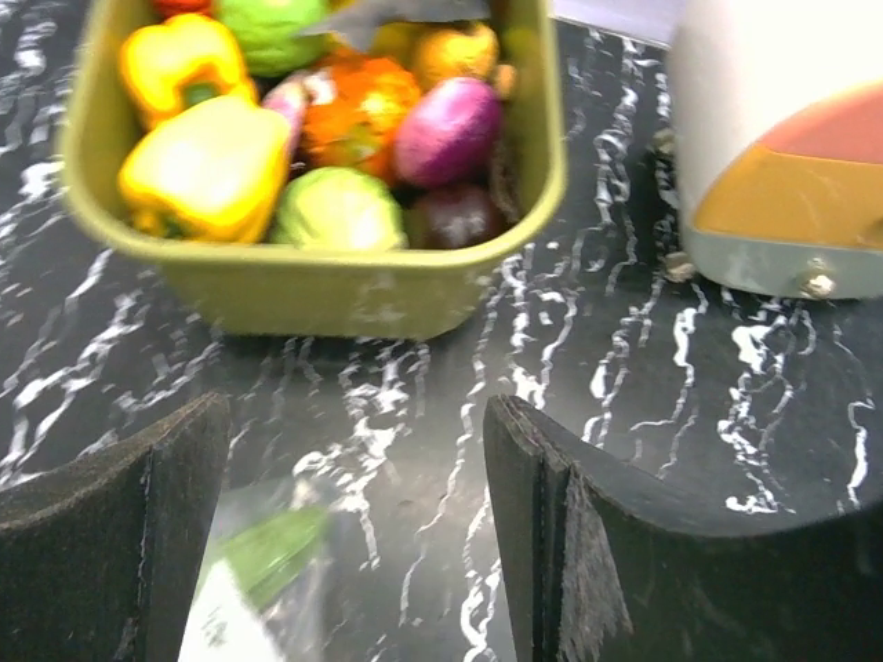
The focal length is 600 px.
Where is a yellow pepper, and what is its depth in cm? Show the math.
Position in the image: (206, 166)
Opposite edges: (122, 169), (289, 169)
Span in pixels = 289 - 122 = 167 px
Physical span: about 9.0 cm
Depth = focal length * physical span / span in pixels = 600 * 9.0 / 167 = 32.3 cm
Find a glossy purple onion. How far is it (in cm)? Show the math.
Position in the image: (446, 137)
Opposite edges: (405, 180), (494, 91)
Span in pixels = sqrt((494 - 405)^2 + (180 - 91)^2) = 126 px
Physical span: about 7.5 cm
Depth = focal length * physical span / span in pixels = 600 * 7.5 / 126 = 35.7 cm
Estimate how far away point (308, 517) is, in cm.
41.6
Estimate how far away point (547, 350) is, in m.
0.47
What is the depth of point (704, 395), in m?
0.46
